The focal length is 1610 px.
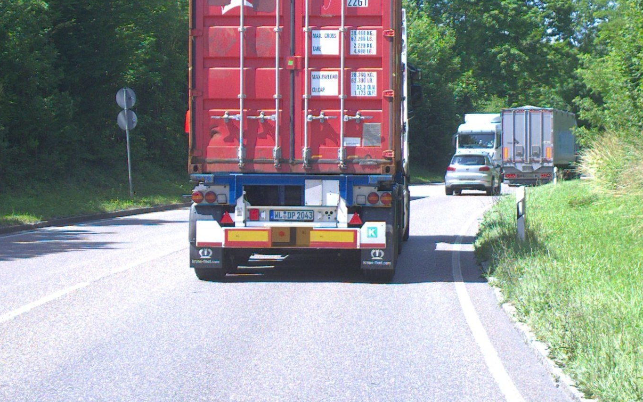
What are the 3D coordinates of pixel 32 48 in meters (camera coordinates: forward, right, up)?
(45.30, -8.12, 4.24)

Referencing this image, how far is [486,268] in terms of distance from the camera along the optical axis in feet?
63.3

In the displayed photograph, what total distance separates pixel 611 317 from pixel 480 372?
5.26ft

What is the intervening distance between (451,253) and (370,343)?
969 centimetres

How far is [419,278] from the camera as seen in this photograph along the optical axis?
17.9m

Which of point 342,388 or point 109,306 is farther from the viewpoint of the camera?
point 109,306

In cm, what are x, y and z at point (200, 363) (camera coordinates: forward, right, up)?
(1096, -82, -109)

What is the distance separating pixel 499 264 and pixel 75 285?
542 centimetres

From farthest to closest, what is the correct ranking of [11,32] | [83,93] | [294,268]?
[83,93], [11,32], [294,268]

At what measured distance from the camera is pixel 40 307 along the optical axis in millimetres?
14419

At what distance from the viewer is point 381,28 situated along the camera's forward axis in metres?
18.1

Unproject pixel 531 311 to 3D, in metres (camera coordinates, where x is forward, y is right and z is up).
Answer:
(13.74, 1.78, -0.94)

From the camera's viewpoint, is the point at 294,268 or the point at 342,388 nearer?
the point at 342,388

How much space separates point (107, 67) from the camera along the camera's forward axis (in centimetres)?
5430

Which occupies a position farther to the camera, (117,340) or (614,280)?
(614,280)

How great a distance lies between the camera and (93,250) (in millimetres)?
22269

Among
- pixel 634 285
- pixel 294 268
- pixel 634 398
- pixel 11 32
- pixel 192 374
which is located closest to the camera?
pixel 634 398

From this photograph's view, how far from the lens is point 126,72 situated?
5661 centimetres

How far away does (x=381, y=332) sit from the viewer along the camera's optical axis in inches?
499

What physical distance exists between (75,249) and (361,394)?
13092mm

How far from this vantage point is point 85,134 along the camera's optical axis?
50522 millimetres

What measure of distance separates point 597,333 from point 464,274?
8099 mm

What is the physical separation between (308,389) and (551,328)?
3.16 metres
